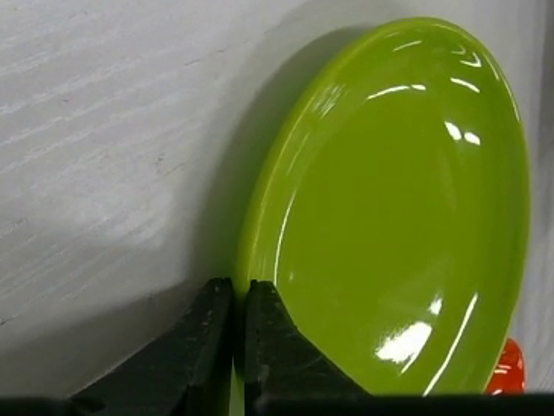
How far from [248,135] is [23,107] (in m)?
0.06

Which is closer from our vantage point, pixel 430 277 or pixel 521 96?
pixel 430 277

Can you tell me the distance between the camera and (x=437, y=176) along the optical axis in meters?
0.21

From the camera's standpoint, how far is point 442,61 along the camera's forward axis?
0.19 meters

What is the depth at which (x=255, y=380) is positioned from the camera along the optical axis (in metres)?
0.08

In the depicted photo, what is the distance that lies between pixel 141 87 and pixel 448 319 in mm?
164

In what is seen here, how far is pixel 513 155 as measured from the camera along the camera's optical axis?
22.7 cm

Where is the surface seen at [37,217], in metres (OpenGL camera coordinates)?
(-0.043, -0.002, -0.106)

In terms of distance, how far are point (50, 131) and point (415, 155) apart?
126mm

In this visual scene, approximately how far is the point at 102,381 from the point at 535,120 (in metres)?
0.28

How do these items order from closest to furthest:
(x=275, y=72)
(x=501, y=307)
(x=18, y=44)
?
(x=18, y=44) < (x=275, y=72) < (x=501, y=307)

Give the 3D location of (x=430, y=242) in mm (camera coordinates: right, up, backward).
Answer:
(55, -12, -215)

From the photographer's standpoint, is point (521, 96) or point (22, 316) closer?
point (22, 316)

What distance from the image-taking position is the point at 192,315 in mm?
114

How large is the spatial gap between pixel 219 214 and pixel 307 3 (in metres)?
0.06

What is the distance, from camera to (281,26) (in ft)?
0.48

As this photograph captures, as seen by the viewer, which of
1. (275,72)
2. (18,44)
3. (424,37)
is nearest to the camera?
(18,44)

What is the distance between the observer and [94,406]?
0.232ft

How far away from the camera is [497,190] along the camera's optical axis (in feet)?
0.77

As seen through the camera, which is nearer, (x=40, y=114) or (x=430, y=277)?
(x=40, y=114)

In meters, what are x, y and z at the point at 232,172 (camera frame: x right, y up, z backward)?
(-0.011, 0.008, -0.143)

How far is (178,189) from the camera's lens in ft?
0.43

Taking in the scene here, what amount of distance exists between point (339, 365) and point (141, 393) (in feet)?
0.38
